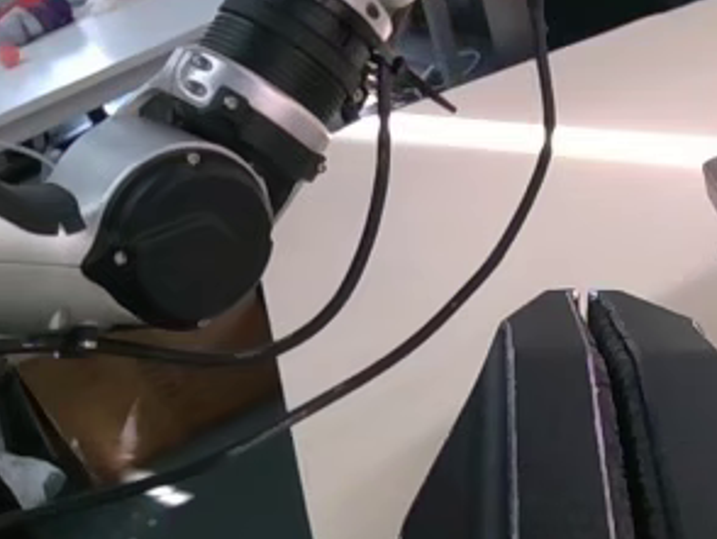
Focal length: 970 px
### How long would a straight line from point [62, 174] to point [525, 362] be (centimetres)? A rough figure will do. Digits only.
28

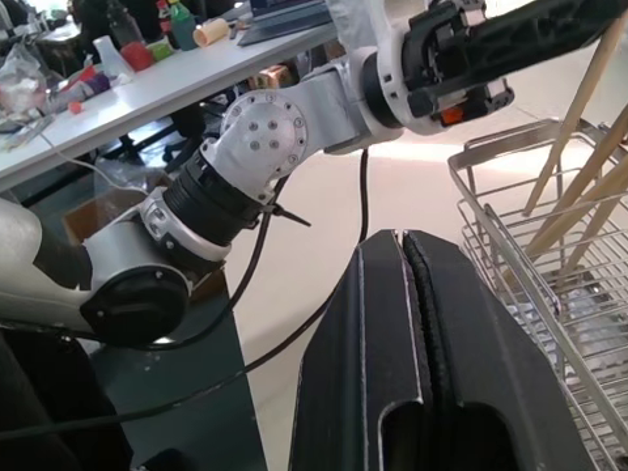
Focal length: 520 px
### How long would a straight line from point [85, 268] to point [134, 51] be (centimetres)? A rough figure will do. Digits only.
130

